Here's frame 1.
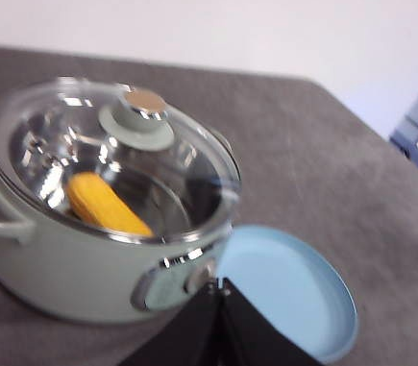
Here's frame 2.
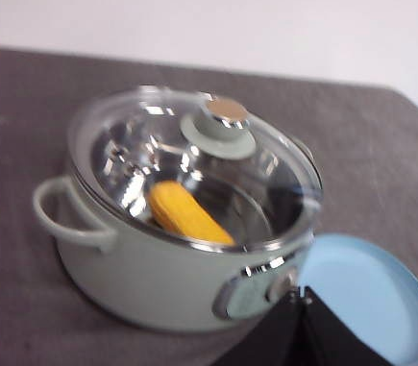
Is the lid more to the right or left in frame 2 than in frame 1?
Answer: Right
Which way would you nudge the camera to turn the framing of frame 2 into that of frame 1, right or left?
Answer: Right
